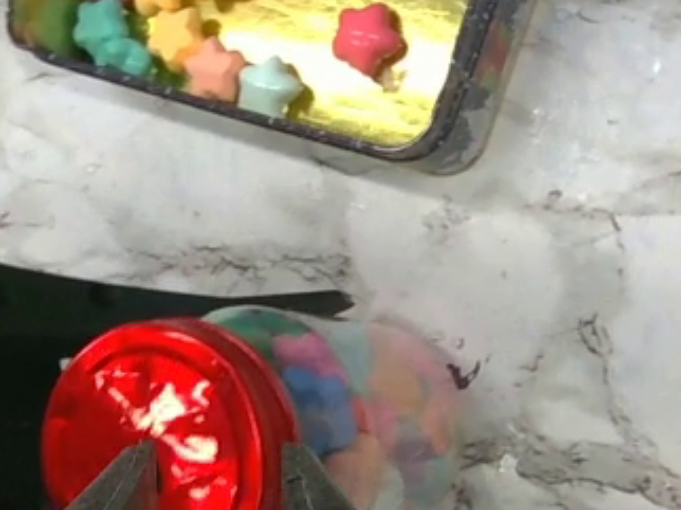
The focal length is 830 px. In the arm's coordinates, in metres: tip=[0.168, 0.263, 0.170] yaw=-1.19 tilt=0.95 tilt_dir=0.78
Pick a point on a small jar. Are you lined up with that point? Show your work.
Small jar: at (240, 384)
Going straight down, the gripper lands at: (357, 429)
Error right in the picture ≈ -0.010 m
Error up in the picture ≈ 0.014 m
Picture right, in the arm's axes = (cos(yaw), sin(yaw)) = (cos(-1.19), sin(-1.19)) = (0.372, -0.928)
Picture up, in the arm's axes = (-sin(yaw), cos(yaw)) = (0.928, 0.372)
Move = error right × picture right + error up × picture up = -0.010 × (0.372, -0.928) + 0.014 × (0.928, 0.372) = (0.009, 0.014) m
New position = tip + move = (0.168, 0.263) + (0.009, 0.014) = (0.177, 0.277) m
Distance to move = √(0.009² + 0.014²) = 0.017 m
Lined up (within 0.02 m)? 0.017 < 0.02, so yes
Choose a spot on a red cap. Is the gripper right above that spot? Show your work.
Red cap: at (180, 384)
Going straight down, the gripper lands at: (357, 429)
Error right in the picture ≈ -0.024 m
Error up in the picture ≈ 0.014 m
Picture right, in the arm's axes = (cos(yaw), sin(yaw)) = (cos(-1.19), sin(-1.19)) = (0.372, -0.928)
Picture up, in the arm's axes = (-sin(yaw), cos(yaw)) = (0.928, 0.372)
Move = error right × picture right + error up × picture up = -0.024 × (0.372, -0.928) + 0.014 × (0.928, 0.372) = (0.004, 0.027) m
New position = tip + move = (0.168, 0.263) + (0.004, 0.027) = (0.172, 0.290) m
Distance to move = √(0.004² + 0.027²) = 0.027 m
Lined up (within 0.02 m)? 0.027 ≥ 0.02, so no
